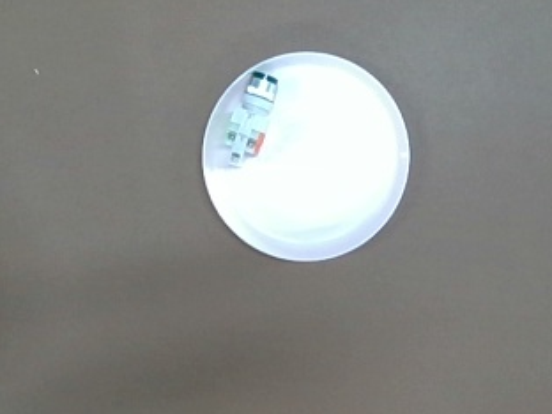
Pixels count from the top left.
What distance separates the pink plate from the camera (inches)? A rough figure will do. Don't use digits.
Twenty-five inches

Is the breadth of the pink plate smaller than 5 inches? Answer yes or no.
No

